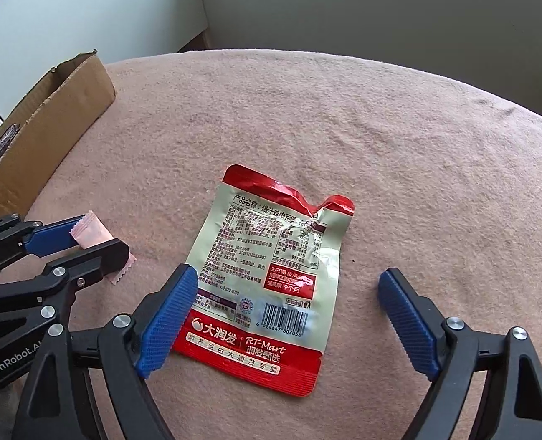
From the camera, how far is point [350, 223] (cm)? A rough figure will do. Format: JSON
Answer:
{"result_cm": 13}
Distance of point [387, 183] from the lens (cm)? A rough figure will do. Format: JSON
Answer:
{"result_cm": 14}
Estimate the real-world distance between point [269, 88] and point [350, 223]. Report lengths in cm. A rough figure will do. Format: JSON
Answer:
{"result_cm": 13}
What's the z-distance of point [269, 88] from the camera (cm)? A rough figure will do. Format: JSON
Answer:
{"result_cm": 19}
